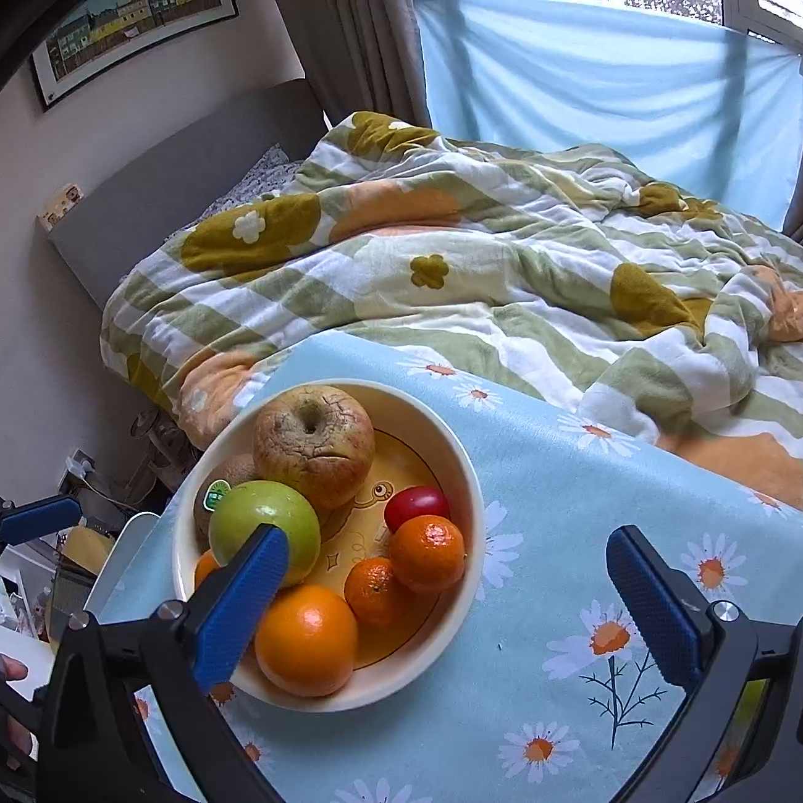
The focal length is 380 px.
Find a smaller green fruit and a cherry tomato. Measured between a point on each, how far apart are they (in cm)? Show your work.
Smaller green fruit: pixel (252, 503), depth ≈ 14.4 cm
Cherry tomato: pixel (420, 500), depth ≈ 19.5 cm
Difference in the image plane ≈ 6.9 cm
Depth difference = 19.5 − 14.4 = 5.1 cm
Distance = √(difference in the image plane² + depth difference²) = √(6.9² + 5.1²) = 8.6 cm
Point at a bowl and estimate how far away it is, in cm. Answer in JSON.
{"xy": [417, 449], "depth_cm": 23.1}
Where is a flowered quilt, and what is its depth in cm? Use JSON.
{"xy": [572, 280], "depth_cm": 54.2}
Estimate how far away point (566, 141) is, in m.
0.984
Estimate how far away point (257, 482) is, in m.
0.154
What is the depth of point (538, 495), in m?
0.219
